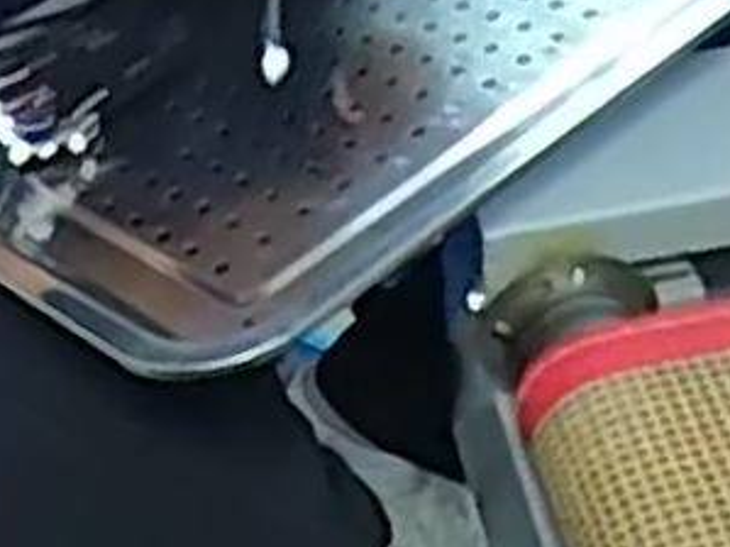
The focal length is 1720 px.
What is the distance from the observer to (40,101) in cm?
69.2

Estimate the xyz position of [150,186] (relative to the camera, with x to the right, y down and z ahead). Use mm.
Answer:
(-83, -33, 659)

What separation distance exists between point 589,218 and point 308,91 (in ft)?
0.461

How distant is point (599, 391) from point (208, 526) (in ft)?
0.481

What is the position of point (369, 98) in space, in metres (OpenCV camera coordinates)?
(0.002, -0.069, 0.678)

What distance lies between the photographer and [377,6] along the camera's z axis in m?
0.734

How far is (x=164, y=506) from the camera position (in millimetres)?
599

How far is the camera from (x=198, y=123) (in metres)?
0.681

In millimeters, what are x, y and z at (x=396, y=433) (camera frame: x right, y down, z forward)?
(18, 91, 986)

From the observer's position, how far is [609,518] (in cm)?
52.7

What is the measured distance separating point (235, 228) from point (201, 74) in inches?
4.02

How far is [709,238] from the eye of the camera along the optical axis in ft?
2.004

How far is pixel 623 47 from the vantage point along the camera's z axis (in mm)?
659

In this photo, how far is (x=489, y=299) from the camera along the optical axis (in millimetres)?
618

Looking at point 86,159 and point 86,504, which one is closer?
point 86,504

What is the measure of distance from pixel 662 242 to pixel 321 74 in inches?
6.47

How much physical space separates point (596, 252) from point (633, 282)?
2.1 cm

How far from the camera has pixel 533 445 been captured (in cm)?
56.2

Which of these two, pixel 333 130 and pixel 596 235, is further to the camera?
pixel 333 130

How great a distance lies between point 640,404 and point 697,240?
91 millimetres
